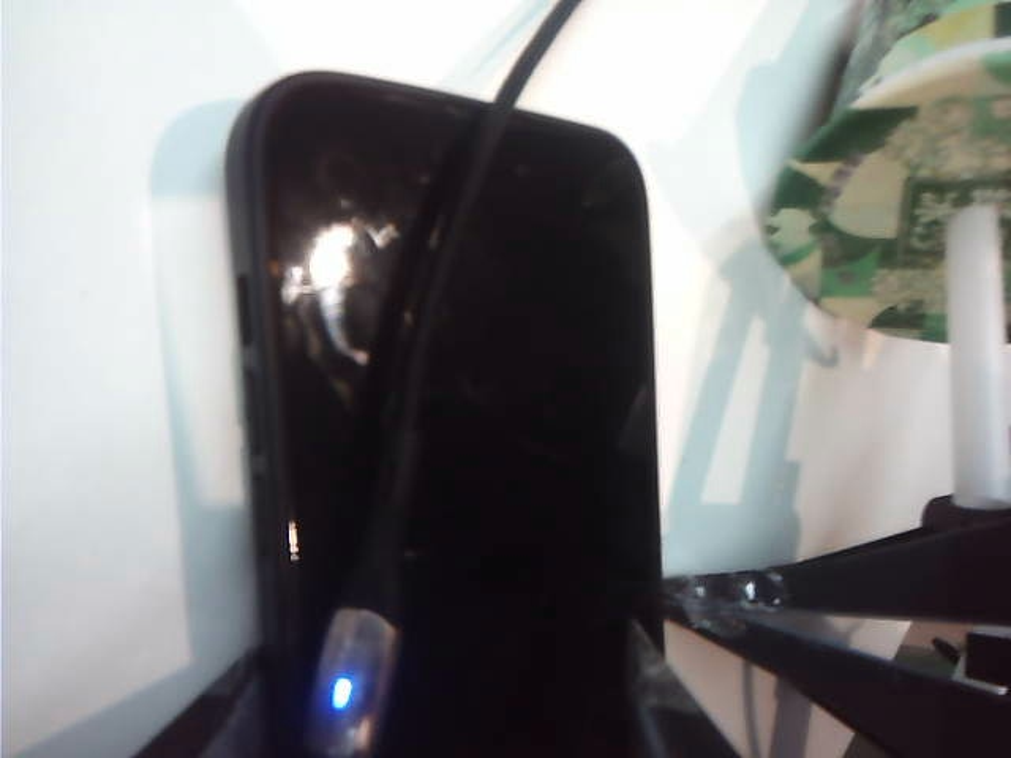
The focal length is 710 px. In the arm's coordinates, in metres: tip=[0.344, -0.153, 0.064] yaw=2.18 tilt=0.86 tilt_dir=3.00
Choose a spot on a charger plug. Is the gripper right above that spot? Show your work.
Charger plug: at (351, 695)
Where the gripper would land: (406, 647)
Offset right in the picture: about -0.009 m
Offset up in the picture: about -0.005 m
Picture right, in the arm's axes = (cos(yaw), sin(yaw)) = (cos(2.18), sin(2.18)) = (-0.572, 0.820)
Picture up, in the arm's axes = (-sin(yaw), cos(yaw)) = (-0.820, -0.572)
Move = offset right * picture right + offset up * picture up = -0.009 * (-0.572, 0.820) + (-0.005) * (-0.820, -0.572) = (0.009, -0.005) m
Target = tip + move = (0.344, -0.153) + (0.009, -0.005) = (0.353, -0.158) m
Distance to move = sqrt(0.009^2 + (-0.005)^2) = 0.010 m
Lined up (within 0.02 m)? 0.010 < 0.02, so yes
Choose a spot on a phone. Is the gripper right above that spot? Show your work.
Phone: at (522, 397)
Where the gripper would land: (406, 647)
Offset right in the picture: about 0.019 m
Offset up in the picture: about 0.037 m
Picture right, in the arm's axes = (cos(yaw), sin(yaw)) = (cos(2.18), sin(2.18)) = (-0.572, 0.820)
Picture up, in the arm's axes = (-sin(yaw), cos(yaw)) = (-0.820, -0.572)
Move = offset right * picture right + offset up * picture up = 0.019 * (-0.572, 0.820) + 0.037 * (-0.820, -0.572) = (-0.041, -0.006) m
Target = tip + move = (0.344, -0.153) + (-0.041, -0.006) = (0.303, -0.159) m
Distance to move = sqrt((-0.041)^2 + (-0.006)^2) = 0.041 m
Lined up (within 0.02 m)? 0.041 >= 0.02, so no
